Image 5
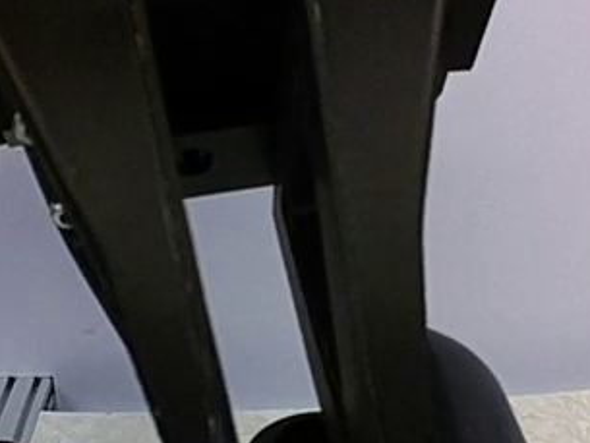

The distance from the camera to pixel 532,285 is 693 millimetres.
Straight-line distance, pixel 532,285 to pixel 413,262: 676 millimetres.
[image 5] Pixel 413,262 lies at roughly 68 millimetres from the camera.
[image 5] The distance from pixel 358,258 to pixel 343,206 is 6 millimetres.
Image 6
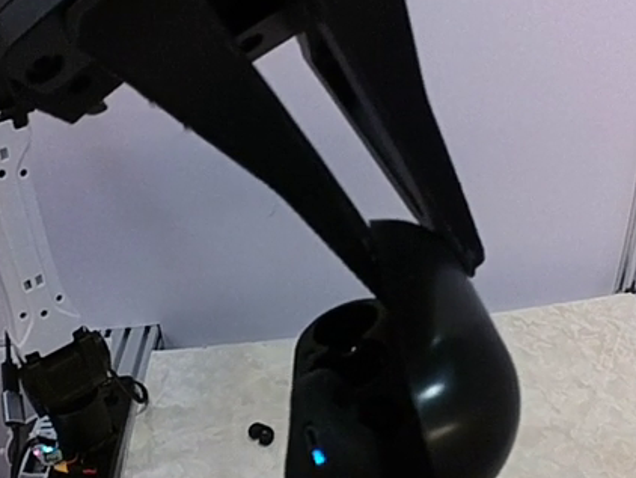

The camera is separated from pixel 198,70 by 77 millimetres.
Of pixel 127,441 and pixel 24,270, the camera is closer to pixel 24,270.
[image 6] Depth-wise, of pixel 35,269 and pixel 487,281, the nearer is pixel 35,269.
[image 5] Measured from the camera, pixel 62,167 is 66 millimetres away.
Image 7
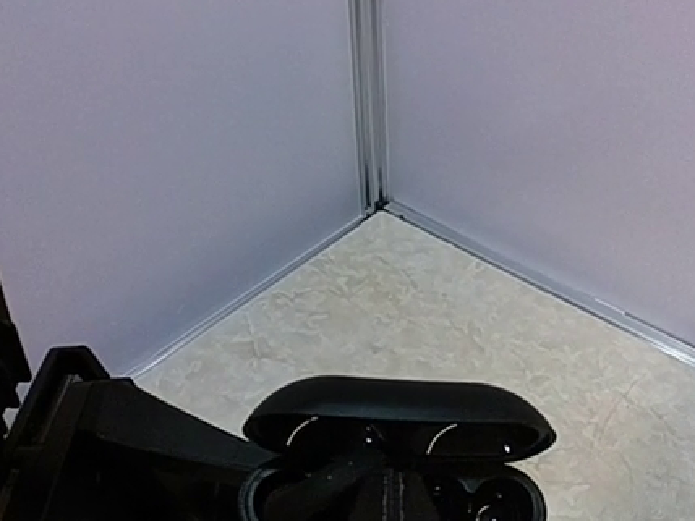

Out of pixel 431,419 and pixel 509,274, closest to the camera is pixel 431,419.
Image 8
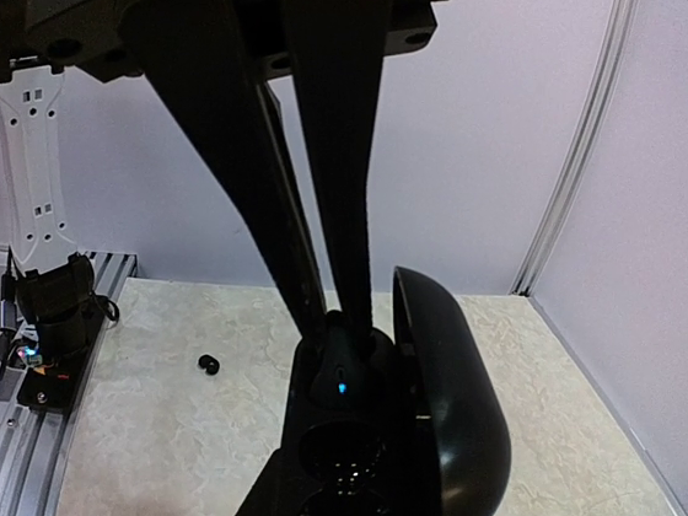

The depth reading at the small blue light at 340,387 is 84 millimetres.
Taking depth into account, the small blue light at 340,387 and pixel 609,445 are 577 millimetres apart.
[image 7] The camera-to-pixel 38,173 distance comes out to 471 millimetres.
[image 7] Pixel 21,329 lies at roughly 519 millimetres from the camera.
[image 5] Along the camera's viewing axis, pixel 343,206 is 67 millimetres out.
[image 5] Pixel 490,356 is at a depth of 719 millimetres.
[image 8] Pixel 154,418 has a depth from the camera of 394 millimetres.
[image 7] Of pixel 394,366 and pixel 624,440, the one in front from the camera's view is pixel 624,440.
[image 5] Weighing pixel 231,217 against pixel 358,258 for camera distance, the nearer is pixel 358,258.
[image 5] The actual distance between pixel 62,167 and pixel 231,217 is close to 569 millimetres.
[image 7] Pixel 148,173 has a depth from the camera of 563 millimetres.
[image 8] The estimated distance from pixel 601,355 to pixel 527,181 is 327 millimetres.
